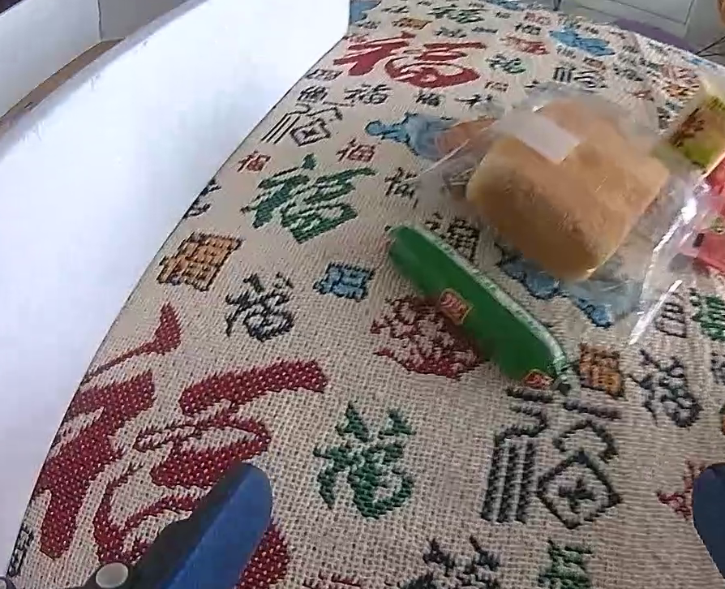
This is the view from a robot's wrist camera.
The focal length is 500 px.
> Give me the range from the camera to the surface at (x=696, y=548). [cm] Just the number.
13.1
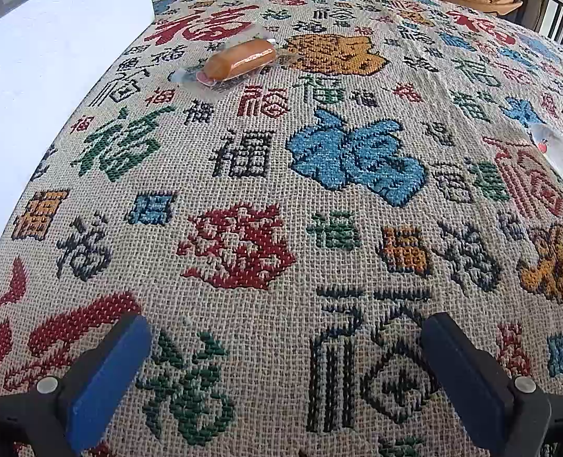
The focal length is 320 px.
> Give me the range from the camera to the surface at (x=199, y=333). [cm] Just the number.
10.9
